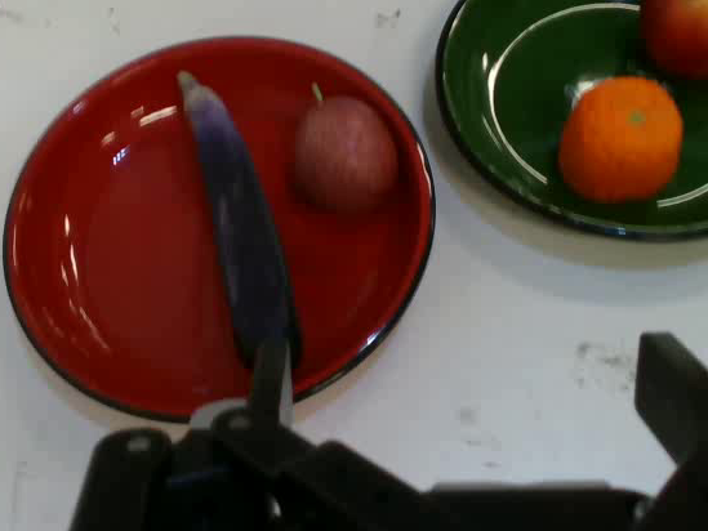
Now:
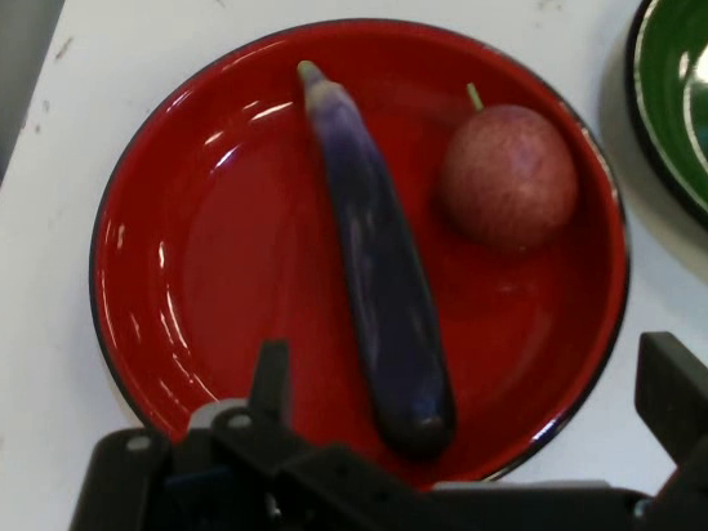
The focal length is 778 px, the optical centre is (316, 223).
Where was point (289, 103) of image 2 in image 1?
[172, 107]
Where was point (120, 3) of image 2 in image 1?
[30, 35]
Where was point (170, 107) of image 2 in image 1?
[68, 115]
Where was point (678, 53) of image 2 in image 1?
[480, 57]
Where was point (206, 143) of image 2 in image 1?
[101, 143]
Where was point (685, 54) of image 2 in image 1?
[485, 58]
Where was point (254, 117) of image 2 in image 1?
[142, 120]
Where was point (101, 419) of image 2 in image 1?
[17, 374]
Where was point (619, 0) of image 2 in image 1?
[440, 17]
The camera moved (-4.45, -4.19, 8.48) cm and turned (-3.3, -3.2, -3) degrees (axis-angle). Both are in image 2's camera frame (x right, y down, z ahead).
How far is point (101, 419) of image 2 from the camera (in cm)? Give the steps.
In image 1: (17, 374)
Lens distortion: small
With the camera's turn undone = (17, 374) rotated by (3.3, 3.2, 3) degrees = (62, 311)
Disparity in y = 311 - 419 = -108 px
Pixels from centre = 311 - 223 = 88 px
Depth = (focal length * move down - pixels from centre * move ahead) / disparity = (778 * (-4.19) - 88 * 8.48) / (-108) = (-3259.82 - 746.24) / (-108) = -4006.06 / (-108) = 37.1 cm
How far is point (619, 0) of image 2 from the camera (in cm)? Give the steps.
In image 1: (440, 17)
Lens distortion: small
With the camera's turn undone = (440, 17) rotated by (3.3, 3.2, 3) degrees = (500, -26)
Disparity in x = 500 - 619 = -119 px
Pixels from centre = 500 - 316 = 184 px
Depth = (focal length * move right - pixels from centre * move ahead) / disparity = (778 * (-4.45) - 184 * 8.48) / (-119) = (-3462.1 - 1560.32) / (-119) = -5022.42 / (-119) = 42.2 cm
